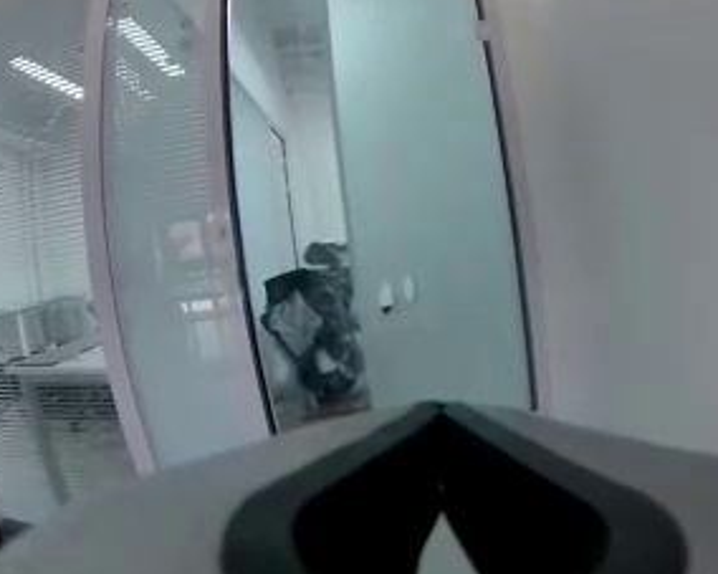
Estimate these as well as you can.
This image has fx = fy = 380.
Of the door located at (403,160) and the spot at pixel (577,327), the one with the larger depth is the spot at pixel (577,327).
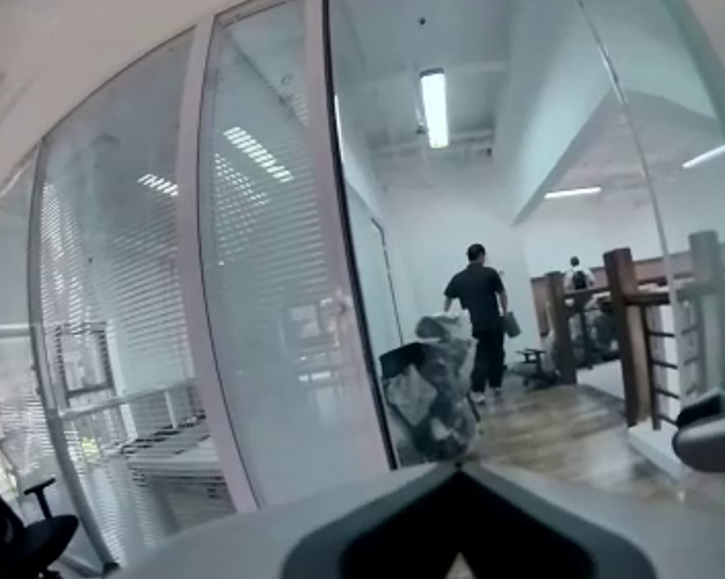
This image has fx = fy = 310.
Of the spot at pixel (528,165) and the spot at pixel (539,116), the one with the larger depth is the spot at pixel (528,165).
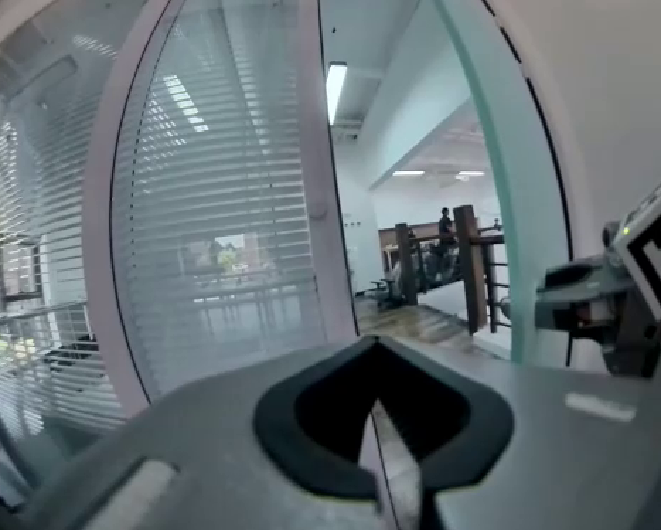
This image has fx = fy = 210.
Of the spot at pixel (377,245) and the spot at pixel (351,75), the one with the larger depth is the spot at pixel (377,245).
